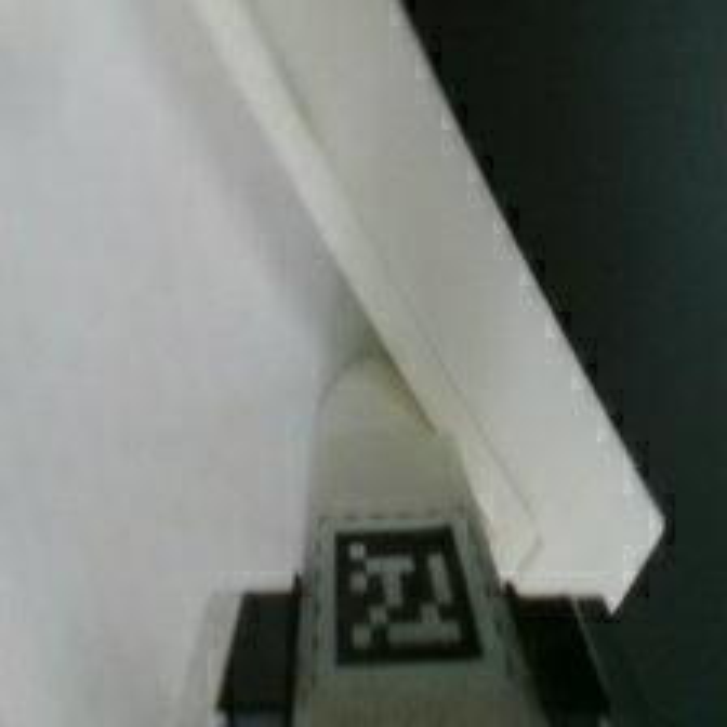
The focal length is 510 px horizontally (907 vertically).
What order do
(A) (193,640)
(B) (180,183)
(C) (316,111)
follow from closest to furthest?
(C) (316,111), (B) (180,183), (A) (193,640)

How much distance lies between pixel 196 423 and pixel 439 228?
71 mm

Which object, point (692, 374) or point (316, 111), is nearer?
point (316, 111)

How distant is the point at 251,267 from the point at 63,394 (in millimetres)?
51

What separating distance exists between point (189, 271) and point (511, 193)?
0.270 feet

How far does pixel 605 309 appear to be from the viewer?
0.457ft

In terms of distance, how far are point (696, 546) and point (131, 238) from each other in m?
0.165

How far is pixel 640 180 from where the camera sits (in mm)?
134

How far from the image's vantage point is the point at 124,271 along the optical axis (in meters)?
0.127

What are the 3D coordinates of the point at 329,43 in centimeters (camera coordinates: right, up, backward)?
(-0.8, 3.4, -9.8)

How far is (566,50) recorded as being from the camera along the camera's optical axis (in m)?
0.128

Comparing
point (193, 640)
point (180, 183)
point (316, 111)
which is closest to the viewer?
point (316, 111)

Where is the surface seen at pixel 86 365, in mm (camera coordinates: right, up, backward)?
(-71, -1, -130)

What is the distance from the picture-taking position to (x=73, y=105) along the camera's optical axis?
0.120 meters

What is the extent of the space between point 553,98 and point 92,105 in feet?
0.365

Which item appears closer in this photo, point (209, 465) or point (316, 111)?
point (316, 111)

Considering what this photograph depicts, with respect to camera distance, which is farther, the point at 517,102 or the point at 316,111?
the point at 517,102

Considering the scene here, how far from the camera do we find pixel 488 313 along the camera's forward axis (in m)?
0.108

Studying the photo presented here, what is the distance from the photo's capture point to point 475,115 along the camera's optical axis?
128 millimetres

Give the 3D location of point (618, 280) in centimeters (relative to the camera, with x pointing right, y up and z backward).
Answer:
(6.7, 1.2, -13.8)

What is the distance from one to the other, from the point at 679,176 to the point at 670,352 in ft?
0.089

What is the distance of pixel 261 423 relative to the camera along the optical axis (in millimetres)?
136

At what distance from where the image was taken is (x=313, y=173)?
10.2 centimetres
